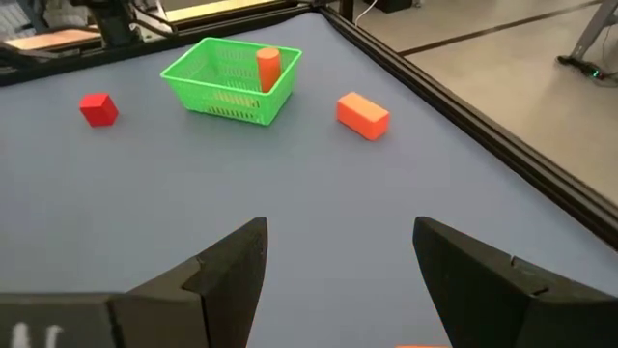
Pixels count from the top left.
Sanity check: how long is the orange block located at column 362, row 114 really? (Unit: centimeters) about 7 centimeters
depth of the green tray located at column 230, row 77
(Unit: centimeters) about 46 centimeters
Any idea how wide the green tray located at column 230, row 77 is? (Unit: centimeters) about 16 centimeters
I need the width of the orange block located at column 362, row 114. (Unit: centimeters) about 4 centimeters
How far is the pink cylinder located at column 267, row 68 from where the picture was taken? (Unit: centimeters) about 40 centimeters
